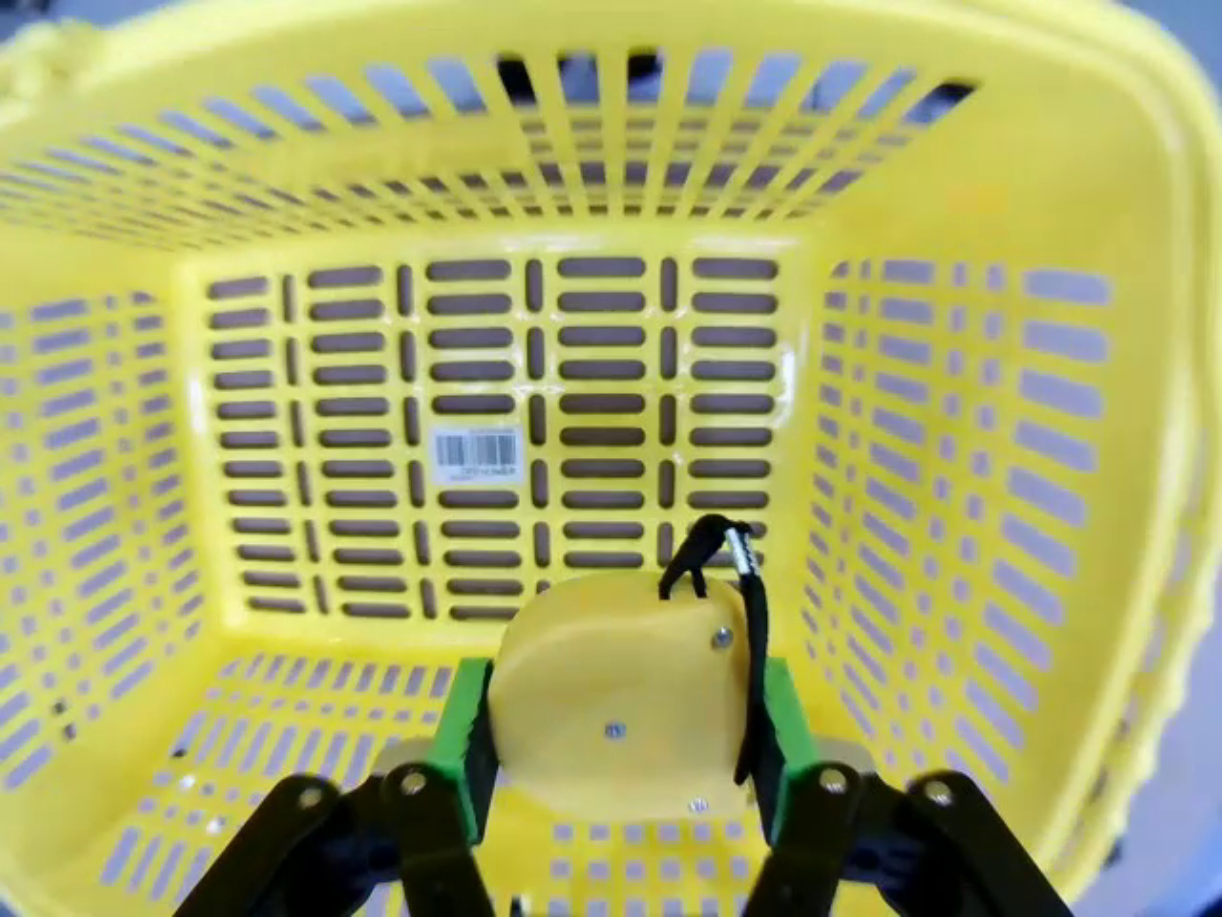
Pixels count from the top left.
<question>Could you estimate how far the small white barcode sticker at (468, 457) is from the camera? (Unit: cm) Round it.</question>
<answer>29 centimeters.</answer>
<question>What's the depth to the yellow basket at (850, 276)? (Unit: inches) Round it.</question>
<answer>9 inches.</answer>
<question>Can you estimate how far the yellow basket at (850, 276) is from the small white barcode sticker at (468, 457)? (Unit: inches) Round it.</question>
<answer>7 inches.</answer>
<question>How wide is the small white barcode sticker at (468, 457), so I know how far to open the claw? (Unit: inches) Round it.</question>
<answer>1 inch.</answer>
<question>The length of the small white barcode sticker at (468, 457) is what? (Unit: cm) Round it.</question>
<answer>4 centimeters.</answer>
